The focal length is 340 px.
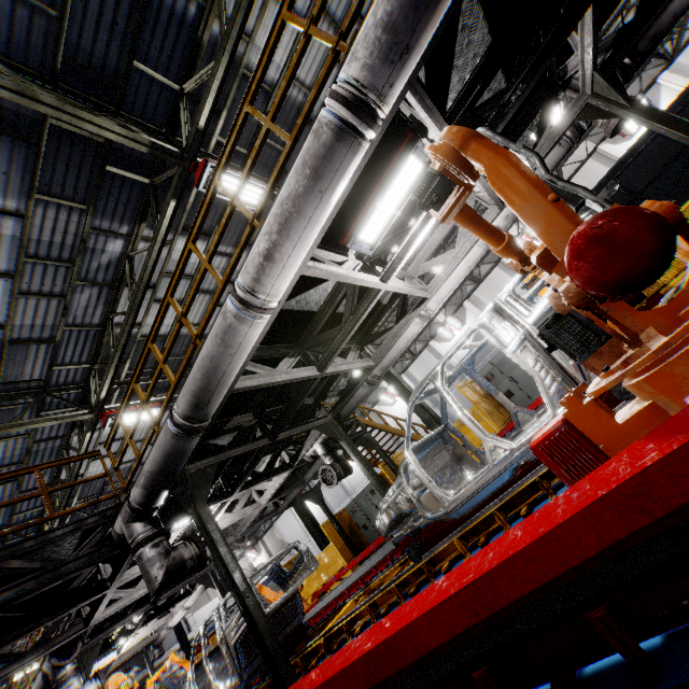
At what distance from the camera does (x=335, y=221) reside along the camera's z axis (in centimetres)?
488

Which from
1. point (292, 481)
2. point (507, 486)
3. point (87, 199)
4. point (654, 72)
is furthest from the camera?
point (654, 72)

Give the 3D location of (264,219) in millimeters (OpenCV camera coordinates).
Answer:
(-949, -1485, 4078)

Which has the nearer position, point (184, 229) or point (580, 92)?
point (580, 92)

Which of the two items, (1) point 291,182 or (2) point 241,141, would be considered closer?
(1) point 291,182

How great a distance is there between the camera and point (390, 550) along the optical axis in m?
8.48

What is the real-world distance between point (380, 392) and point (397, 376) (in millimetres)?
18236

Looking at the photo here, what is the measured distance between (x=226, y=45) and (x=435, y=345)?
23898 mm

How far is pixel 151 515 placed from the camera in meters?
5.44

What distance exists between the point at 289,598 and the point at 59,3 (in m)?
11.1

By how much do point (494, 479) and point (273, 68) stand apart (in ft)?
30.0

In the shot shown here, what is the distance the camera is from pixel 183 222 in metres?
8.73

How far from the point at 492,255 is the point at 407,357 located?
9702 millimetres

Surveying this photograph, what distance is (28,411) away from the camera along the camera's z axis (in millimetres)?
9797

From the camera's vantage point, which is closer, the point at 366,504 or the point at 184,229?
the point at 184,229

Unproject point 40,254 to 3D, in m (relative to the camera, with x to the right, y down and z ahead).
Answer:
(-6.45, -1.91, 7.30)

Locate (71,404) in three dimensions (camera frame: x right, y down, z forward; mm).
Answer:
(-7724, 1691, 9750)

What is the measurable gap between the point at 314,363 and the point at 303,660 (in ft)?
16.7

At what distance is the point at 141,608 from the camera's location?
10.2m

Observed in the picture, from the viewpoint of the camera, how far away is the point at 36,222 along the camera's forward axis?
687 cm

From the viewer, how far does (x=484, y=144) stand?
2.02 metres

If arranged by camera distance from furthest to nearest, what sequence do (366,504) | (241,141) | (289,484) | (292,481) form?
(366,504), (292,481), (289,484), (241,141)

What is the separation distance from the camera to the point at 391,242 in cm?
539
